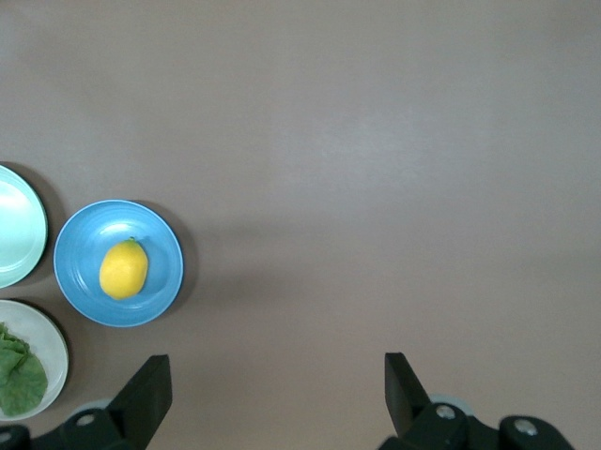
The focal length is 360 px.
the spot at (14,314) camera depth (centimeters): 56.6
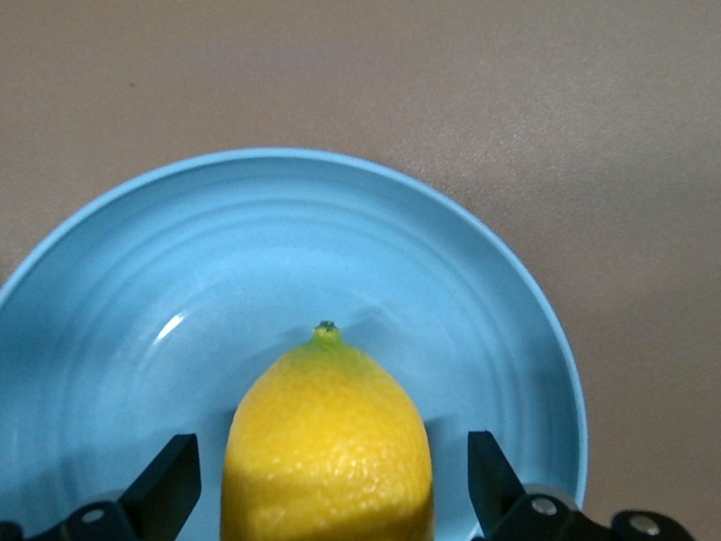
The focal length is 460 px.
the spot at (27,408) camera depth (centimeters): 14.0
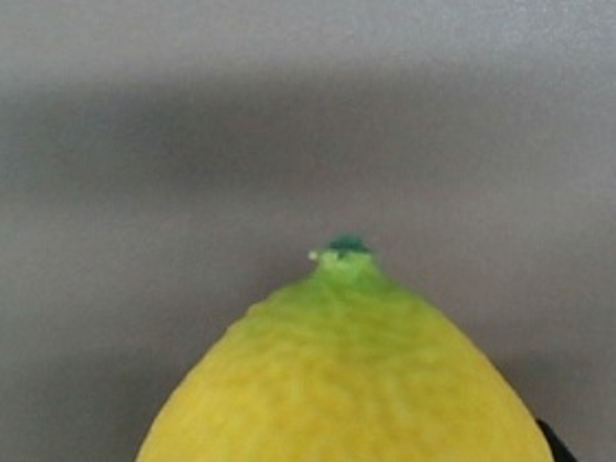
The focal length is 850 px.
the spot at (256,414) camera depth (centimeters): 10.7
